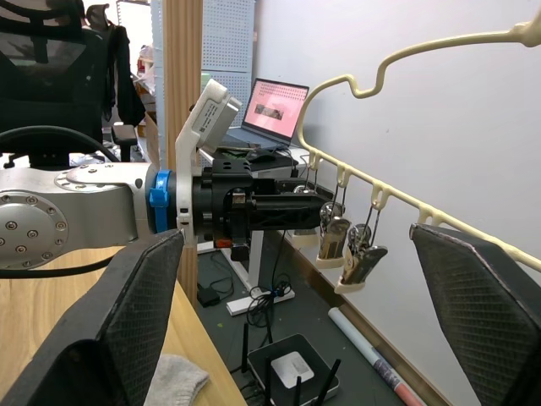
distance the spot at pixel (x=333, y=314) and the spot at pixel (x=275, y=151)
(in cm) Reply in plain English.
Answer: The segment joining the spot at pixel (x=333, y=314) and the spot at pixel (x=275, y=151) has a length of 68.3 cm.
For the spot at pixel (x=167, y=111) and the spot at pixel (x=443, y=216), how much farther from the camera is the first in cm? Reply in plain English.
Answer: The distance from the camera to the spot at pixel (x=167, y=111) minus the distance to the spot at pixel (x=443, y=216) comes out to 28.5 cm.
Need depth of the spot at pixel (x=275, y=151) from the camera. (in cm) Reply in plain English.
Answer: The spot at pixel (x=275, y=151) is at a depth of 126.0 cm.
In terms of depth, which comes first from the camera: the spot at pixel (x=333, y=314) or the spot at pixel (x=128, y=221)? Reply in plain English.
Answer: In the depth comparison of the spot at pixel (x=333, y=314) and the spot at pixel (x=128, y=221), the closer one is the spot at pixel (x=128, y=221).
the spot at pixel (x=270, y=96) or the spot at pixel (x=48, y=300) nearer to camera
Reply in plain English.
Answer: Of the two, the spot at pixel (x=270, y=96) and the spot at pixel (x=48, y=300), the one nearest the camera is the spot at pixel (x=48, y=300).
